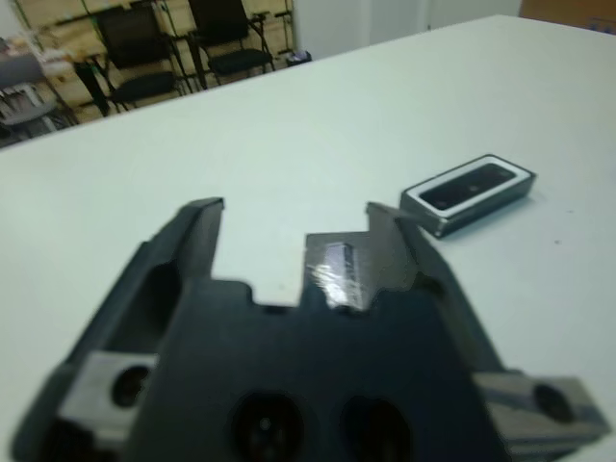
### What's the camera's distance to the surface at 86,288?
~9.9 inches.

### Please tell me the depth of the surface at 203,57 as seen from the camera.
~92.5 inches.

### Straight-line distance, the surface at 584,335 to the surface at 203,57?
~110.6 inches.

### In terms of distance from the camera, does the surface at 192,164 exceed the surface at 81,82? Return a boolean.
False

